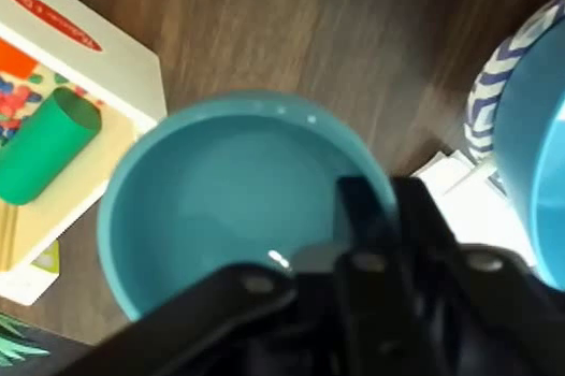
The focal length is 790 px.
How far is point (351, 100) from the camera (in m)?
0.437
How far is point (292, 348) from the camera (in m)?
0.121
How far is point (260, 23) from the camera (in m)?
0.395
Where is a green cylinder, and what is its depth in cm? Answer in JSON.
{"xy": [55, 133], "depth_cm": 38.4}
